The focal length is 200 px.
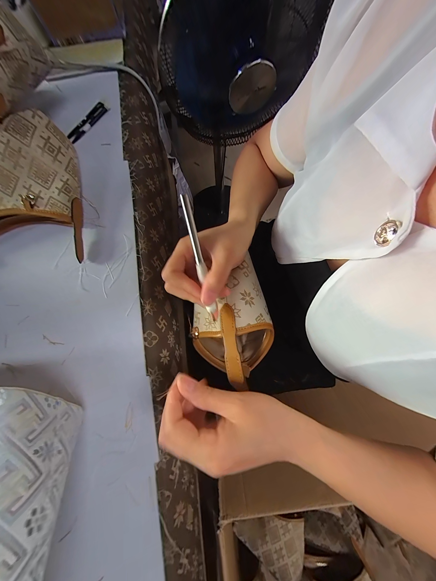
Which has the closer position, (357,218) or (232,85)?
(357,218)

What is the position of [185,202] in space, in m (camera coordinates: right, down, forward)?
(-0.033, -0.092, 0.213)

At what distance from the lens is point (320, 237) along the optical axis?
21.0 cm

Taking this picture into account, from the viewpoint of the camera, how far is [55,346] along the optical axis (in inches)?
11.03

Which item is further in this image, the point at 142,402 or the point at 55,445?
the point at 142,402

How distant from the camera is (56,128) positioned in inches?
11.40

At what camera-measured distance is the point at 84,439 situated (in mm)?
255

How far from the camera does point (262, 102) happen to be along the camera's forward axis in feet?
1.439

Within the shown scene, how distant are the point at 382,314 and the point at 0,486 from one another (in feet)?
1.063

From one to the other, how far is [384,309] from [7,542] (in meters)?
0.327

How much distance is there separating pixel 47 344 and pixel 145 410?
0.164 m

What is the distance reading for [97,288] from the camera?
295 millimetres

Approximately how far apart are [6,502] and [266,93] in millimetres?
675

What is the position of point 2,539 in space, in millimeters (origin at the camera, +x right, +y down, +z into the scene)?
(-145, 168, 137)

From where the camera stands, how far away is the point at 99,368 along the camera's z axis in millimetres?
273

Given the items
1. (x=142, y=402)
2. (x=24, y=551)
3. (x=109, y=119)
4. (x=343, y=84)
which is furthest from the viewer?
(x=109, y=119)

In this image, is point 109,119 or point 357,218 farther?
point 109,119

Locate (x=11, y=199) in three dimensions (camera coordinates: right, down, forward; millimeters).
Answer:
(-285, -126, 281)

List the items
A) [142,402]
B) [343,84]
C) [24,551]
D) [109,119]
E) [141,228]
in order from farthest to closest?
[109,119], [141,228], [142,402], [343,84], [24,551]

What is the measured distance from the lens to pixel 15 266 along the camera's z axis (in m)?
0.302

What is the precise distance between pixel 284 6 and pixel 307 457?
66.7cm

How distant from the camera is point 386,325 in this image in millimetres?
176

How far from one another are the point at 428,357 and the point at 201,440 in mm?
187
